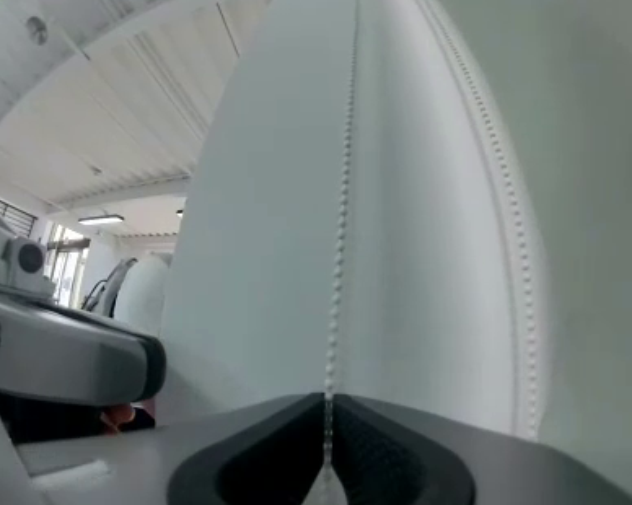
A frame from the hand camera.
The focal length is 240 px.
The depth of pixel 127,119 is 1.994 m.
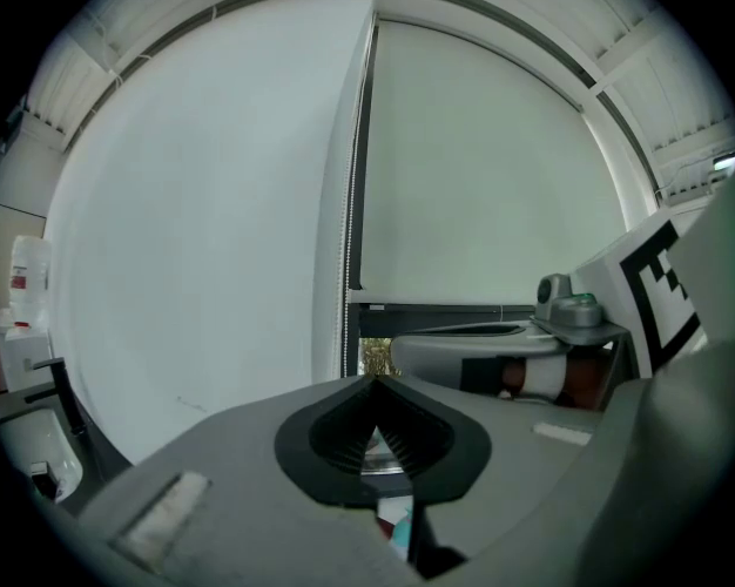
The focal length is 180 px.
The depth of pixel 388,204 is 0.299 m.
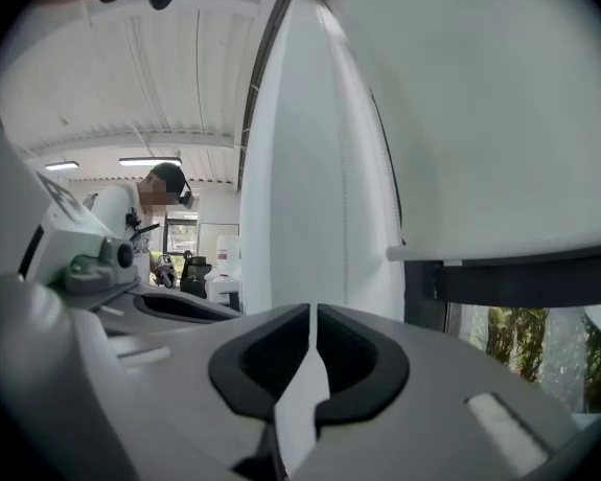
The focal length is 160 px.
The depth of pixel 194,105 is 1.414 m.
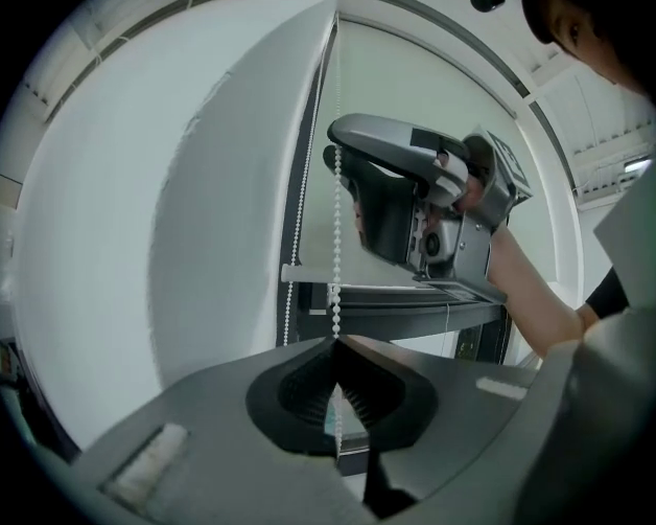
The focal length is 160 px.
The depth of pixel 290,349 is 0.065 m.
